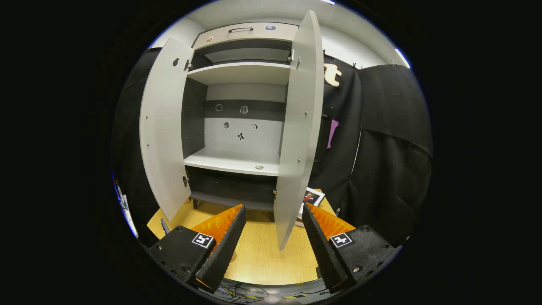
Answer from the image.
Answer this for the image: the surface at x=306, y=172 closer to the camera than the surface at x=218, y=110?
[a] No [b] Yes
b
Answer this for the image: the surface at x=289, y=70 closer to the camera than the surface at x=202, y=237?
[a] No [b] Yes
a
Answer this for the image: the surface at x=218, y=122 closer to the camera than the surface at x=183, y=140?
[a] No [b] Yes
a
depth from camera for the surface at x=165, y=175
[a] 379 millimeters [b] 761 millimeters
a
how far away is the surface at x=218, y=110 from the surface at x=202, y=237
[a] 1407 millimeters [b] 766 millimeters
b
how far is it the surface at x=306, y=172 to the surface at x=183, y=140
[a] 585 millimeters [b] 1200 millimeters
a
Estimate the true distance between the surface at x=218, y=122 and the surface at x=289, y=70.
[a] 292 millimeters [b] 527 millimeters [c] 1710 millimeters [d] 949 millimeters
b
